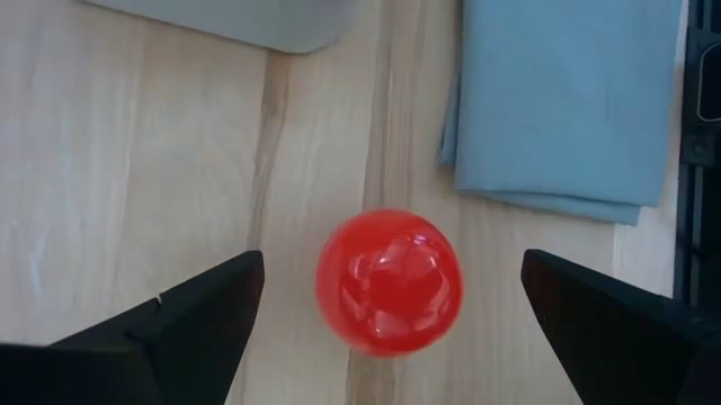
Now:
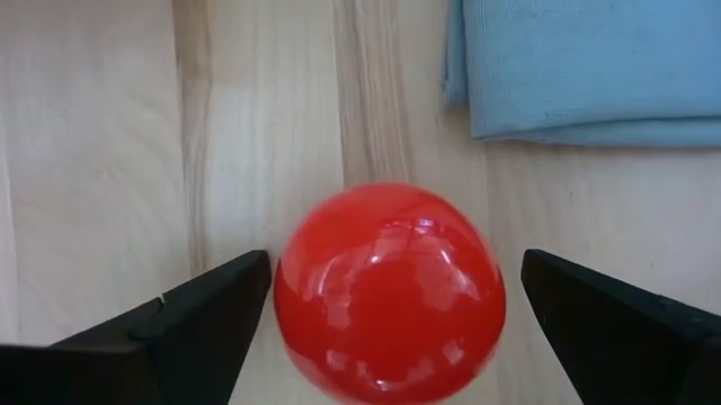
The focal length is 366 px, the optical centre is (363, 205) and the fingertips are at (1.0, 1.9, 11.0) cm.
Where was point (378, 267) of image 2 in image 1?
[388, 263]
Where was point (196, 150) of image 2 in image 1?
[265, 166]
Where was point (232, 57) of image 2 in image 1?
[301, 107]
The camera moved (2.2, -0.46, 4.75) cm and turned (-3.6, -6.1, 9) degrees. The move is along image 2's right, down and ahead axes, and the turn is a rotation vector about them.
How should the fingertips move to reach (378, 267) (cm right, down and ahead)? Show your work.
Same point in image 1: (388, 263)
Lens distortion: small
Without the rotation = (388, 263) rotated by (3.6, 6.1, -9) degrees = (434, 233)
Shift in x = 434 − 378 = 56 px
Pixels from centre = 434 − 363 = 71 px
Depth = (focal length × move right − pixels from centre × move ahead) ÷ shift = (366 × 2.2 − 71 × 4.75) ÷ 56 = (805.2 − 337.25) ÷ 56 = 467.95 ÷ 56 = 8.4 cm
Right of the camera = (x − centre x) × depth ÷ focal length = (378 − 363) × 8.4 ÷ 366 = 0.3 cm
Down from the camera = (y − centre y) × depth ÷ focal length = (267 − 205) × 8.4 ÷ 366 = 1.4 cm
From the fingertips = (right, down, depth) − fingertips = (0.3, 1.4, 8.4) − (1.0, 1.9, 11.0) = (-0.7, -0.5, -2.6) cm
If I closed now, would that point be between the fingertips? maybe
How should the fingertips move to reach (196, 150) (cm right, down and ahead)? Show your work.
Same point in image 1: (265, 166)
Lens distortion: small
Without the rotation = (265, 166) rotated by (3.6, 6.1, -9) degrees = (298, 156)
Shift in x = 298 − 196 = 102 px
Pixels from centre = 298 − 363 = -65 px
Depth = (focal length × move right − pixels from centre × move ahead) ÷ shift = (366 × 2.2 − (-65) × 4.75) ÷ 102 = (805.2 − (-308.75)) ÷ 102 = 1113.95 ÷ 102 = 10.9 cm
Right of the camera = (x − centre x) × depth ÷ focal length = (196 − 363) × 10.9 ÷ 366 = -5.0 cm
Down from the camera = (y − centre y) × depth ÷ focal length = (150 − 205) × 10.9 ÷ 366 = -1.6 cm
From the fingertips = (right, down, depth) − fingertips = (-5.0, -1.6, 10.9) − (1.0, 1.9, 11.0) = (-6.0, -3.5, -0.1) cm
If I closed now, would that point be between the fingertips? no
